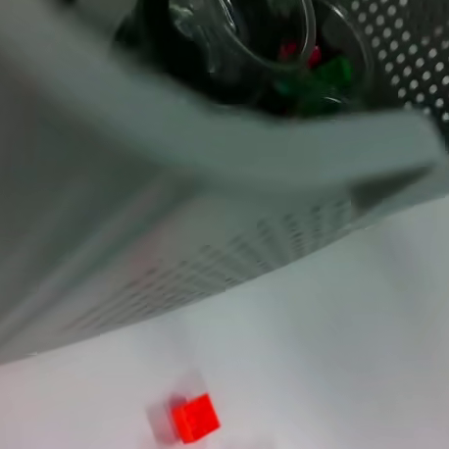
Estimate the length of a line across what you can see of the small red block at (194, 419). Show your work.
Actual span ~ 1.8 cm
Endpoints: (176, 428), (214, 411)
Span in the image = sqrt((214 - 176)**2 + (428 - 411)**2) = 42 px
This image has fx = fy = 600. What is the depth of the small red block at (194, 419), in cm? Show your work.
Depth = focal length * actual span / span in the image = 600 * 1.8 / 42 = 25.7 cm
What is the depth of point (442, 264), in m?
0.417
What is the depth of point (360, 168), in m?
0.098
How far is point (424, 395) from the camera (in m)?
0.355
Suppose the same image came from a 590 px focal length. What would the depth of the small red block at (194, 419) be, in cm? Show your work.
Depth = focal length * actual span / span in the image = 590 * 1.8 / 42 = 25.3 cm
